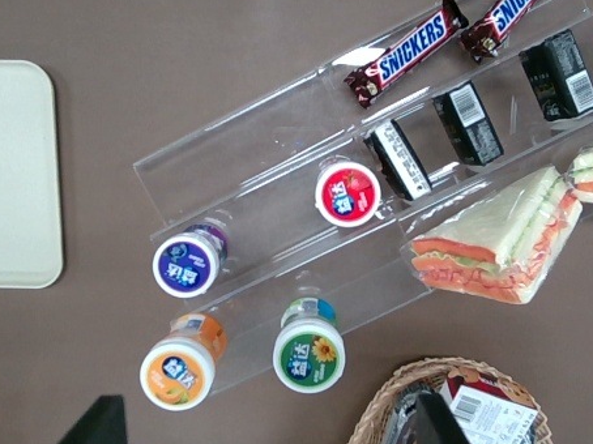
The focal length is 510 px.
vector from the fingertips to the sandwich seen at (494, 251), camera axes (x right, y down, z forward), in millimeters? 137, -37, 187
